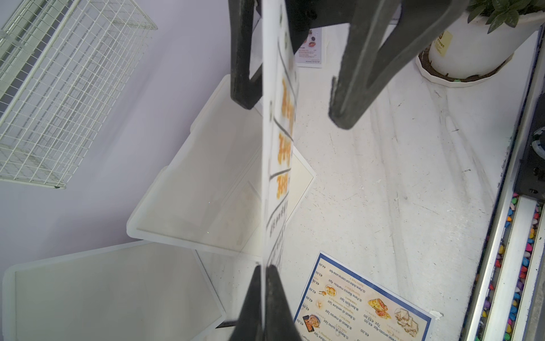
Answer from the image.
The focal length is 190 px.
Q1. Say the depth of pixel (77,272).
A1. Close to 32 cm.

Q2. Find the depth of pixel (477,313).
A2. Looks like 32 cm.

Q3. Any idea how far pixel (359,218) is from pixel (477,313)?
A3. Close to 22 cm.

